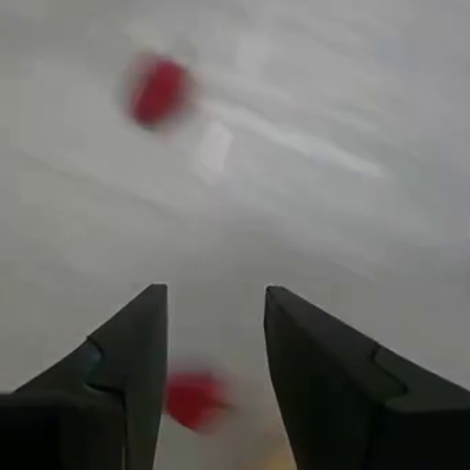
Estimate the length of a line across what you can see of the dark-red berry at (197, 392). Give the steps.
True size ~ 3.4 cm
Edge pixels: (197, 371), (197, 431)
Size in pixels = 431 - 371 = 60 px
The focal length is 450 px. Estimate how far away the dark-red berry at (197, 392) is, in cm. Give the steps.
Distance = focal length * true size / size in pixels = 450 * 3.4 / 60 = 25.5 cm
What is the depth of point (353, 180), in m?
0.245
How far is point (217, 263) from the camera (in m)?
0.256
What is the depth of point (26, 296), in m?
0.275
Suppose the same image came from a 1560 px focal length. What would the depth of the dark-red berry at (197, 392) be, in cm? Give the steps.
Distance = focal length * true size / size in pixels = 1560 * 3.4 / 60 = 88.4 cm
